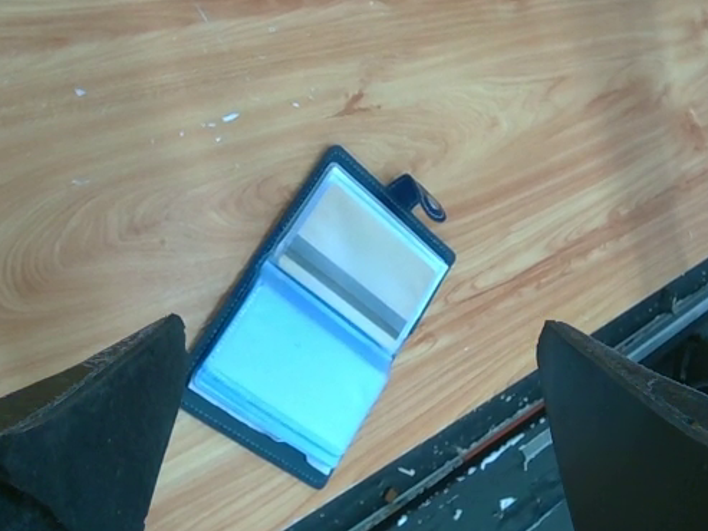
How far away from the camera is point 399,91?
368mm

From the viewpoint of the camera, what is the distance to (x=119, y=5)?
28.4cm

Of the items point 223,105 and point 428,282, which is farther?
point 428,282

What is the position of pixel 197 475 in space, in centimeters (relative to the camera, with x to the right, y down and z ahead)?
(-7.5, 10.1, 30.1)

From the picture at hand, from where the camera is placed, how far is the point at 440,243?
0.37 metres

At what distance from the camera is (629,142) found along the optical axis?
0.49m

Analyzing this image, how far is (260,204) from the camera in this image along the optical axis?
12.60 inches

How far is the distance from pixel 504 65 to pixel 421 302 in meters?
0.18

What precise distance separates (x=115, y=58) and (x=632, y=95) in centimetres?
39.4

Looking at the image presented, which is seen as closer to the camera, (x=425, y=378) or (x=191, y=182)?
(x=191, y=182)

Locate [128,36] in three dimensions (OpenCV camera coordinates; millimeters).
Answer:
(-104, -105, 286)

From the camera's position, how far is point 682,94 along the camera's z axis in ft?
1.74

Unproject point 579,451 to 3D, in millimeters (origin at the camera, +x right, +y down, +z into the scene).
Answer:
(44, 37, 121)

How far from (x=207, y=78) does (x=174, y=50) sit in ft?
0.06

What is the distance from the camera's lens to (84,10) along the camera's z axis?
0.905ft

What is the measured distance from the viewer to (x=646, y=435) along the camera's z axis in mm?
94

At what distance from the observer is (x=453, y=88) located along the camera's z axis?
1.281 ft

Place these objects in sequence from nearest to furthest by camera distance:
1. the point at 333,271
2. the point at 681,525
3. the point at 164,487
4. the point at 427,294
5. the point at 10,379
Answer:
the point at 681,525
the point at 10,379
the point at 164,487
the point at 333,271
the point at 427,294

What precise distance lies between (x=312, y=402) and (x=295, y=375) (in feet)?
0.06

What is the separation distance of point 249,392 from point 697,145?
46.1 centimetres

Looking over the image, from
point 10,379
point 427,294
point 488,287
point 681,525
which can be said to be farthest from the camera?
point 488,287

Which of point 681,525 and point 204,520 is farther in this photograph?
point 204,520

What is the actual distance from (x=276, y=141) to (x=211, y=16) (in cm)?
6.8
